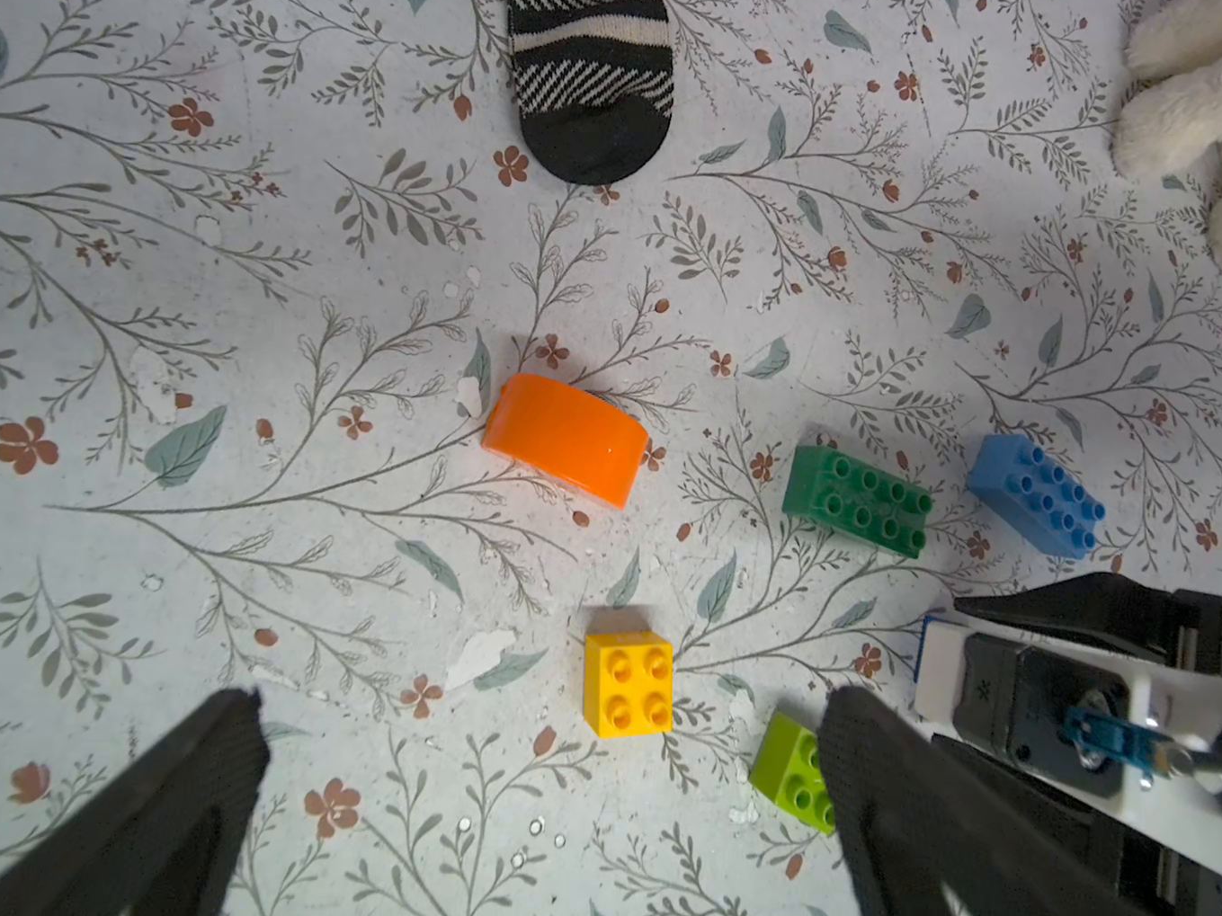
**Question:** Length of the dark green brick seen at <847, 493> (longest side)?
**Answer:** 6.8 centimeters

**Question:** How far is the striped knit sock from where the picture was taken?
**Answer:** 27.0 centimeters

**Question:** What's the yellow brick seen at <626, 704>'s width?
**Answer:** 3.5 centimeters

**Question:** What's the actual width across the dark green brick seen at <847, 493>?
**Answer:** 3.1 centimeters

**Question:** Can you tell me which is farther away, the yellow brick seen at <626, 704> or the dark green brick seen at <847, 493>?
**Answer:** the dark green brick

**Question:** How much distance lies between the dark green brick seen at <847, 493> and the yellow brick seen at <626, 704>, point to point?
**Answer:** 13.2 centimeters

